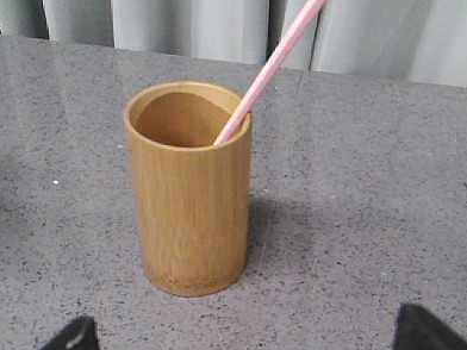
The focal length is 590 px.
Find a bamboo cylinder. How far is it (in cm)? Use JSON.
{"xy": [190, 183], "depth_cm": 34.4}
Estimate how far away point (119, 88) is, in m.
0.64
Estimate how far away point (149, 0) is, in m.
0.69
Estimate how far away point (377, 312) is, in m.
0.41
